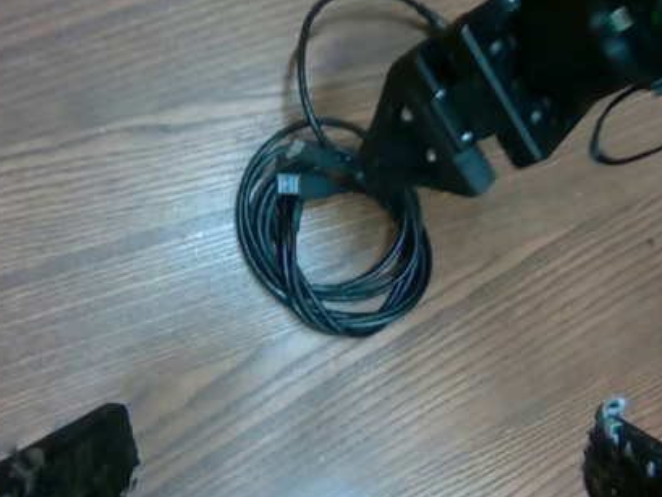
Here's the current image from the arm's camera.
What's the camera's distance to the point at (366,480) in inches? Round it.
approx. 13 inches
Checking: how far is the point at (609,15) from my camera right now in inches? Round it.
approx. 7 inches
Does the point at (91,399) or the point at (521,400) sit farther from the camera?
the point at (521,400)
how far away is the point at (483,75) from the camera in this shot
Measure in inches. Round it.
approx. 8 inches
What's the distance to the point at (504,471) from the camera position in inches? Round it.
approx. 14 inches
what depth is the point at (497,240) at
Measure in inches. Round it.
approx. 15 inches
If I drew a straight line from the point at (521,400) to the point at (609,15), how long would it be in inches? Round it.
approx. 11 inches
